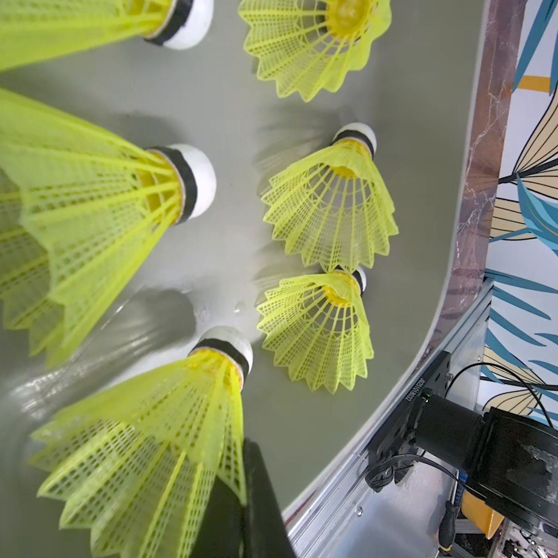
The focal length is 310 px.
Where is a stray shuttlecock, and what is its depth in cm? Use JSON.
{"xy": [313, 324], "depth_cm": 19.8}
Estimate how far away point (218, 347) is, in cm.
12.3
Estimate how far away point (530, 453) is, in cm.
27.9
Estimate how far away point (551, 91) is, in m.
0.427
